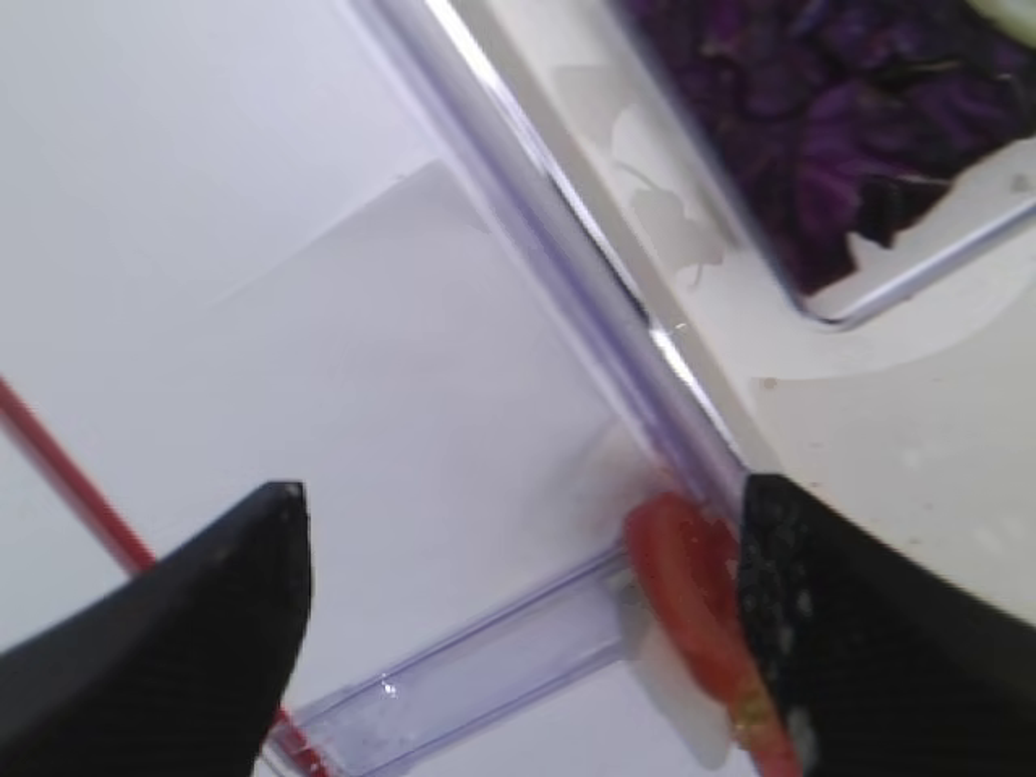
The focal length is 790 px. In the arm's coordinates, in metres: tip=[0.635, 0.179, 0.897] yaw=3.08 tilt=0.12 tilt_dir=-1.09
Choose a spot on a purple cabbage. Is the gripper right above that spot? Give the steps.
Purple cabbage: at (847, 112)
Going straight down, the gripper lands at: (543, 341)
Offset right in the picture ≈ 0.071 m
Offset up in the picture ≈ 0.063 m
Picture right, in the arm's axes = (cos(yaw), sin(yaw)) = (cos(3.08), sin(3.08)) = (-0.998, 0.062)
Picture up, in the arm's axes = (-sin(yaw), cos(yaw)) = (-0.062, -0.998)
Move = offset right · picture right + offset up · picture up = 0.071 · (-0.998, 0.062) + 0.063 · (-0.062, -0.998) = (-0.075, -0.058) m
Target = tip + move = (0.635, 0.179) + (-0.075, -0.058) = (0.560, 0.121) m
Length of the move = √((-0.075)² + (-0.058)²) = 0.095 m
Lined up (within 0.02 m)? 0.095 ≥ 0.02, so no
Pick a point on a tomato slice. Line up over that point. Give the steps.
Tomato slice: at (682, 551)
Going straight down, the gripper lands at: (543, 341)
Offset right in the picture ≈ 0.036 m
Offset up in the picture ≈ -0.041 m
Picture right, in the arm's axes = (cos(yaw), sin(yaw)) = (cos(3.08), sin(3.08)) = (-0.998, 0.062)
Picture up, in the arm's axes = (-sin(yaw), cos(yaw)) = (-0.062, -0.998)
Move = offset right · picture right + offset up · picture up = 0.036 · (-0.998, 0.062) + (-0.041) · (-0.062, -0.998) = (-0.033, 0.043) m
Target = tip + move = (0.635, 0.179) + (-0.033, 0.043) = (0.602, 0.222) m
Length of the move = √((-0.033)² + 0.043²) = 0.054 m
Already lined up (within 0.02 m)? 0.054 ≥ 0.02, so no
